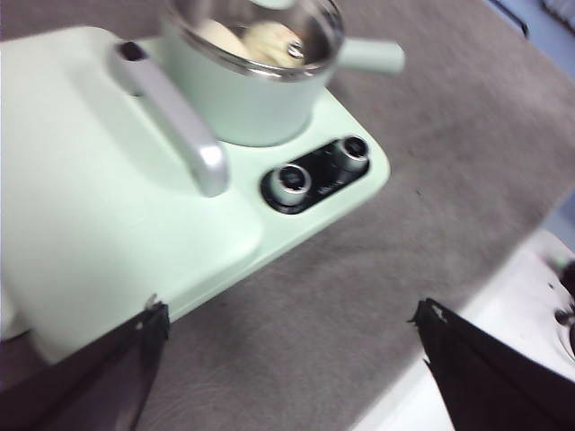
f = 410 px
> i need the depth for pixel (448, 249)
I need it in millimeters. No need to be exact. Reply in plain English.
Roughly 469 mm from the viewpoint.
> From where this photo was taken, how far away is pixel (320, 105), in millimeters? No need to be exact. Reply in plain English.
441 mm or so.
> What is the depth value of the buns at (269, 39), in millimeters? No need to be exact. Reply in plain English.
339 mm.
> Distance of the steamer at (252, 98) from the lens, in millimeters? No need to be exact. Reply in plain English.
The depth is 329 mm.
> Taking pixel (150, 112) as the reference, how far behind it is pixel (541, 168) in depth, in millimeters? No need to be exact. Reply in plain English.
About 279 mm.
